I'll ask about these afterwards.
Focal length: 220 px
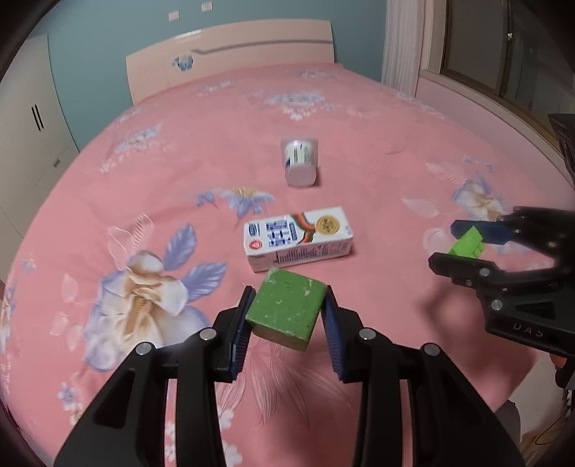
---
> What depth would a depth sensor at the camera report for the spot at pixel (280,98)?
70.2 centimetres.
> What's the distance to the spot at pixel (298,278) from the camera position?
10.1 centimetres.
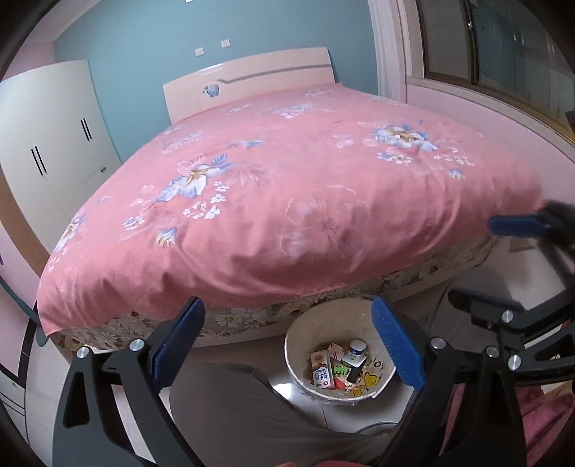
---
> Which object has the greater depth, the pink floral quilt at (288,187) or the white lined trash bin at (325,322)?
The white lined trash bin.
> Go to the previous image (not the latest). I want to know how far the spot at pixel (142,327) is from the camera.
19.5 centimetres.
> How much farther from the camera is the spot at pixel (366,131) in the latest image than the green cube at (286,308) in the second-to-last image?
48.7 centimetres.
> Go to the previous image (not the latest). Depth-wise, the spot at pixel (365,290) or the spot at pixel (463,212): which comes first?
The spot at pixel (365,290).
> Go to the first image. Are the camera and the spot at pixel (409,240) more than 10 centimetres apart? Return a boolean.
True
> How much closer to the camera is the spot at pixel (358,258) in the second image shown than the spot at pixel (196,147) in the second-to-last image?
9.4 centimetres.
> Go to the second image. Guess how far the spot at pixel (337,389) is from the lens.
53.7 centimetres.
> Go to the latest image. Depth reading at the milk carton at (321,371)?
54.4 centimetres.
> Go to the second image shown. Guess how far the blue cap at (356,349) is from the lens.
56.2 centimetres.
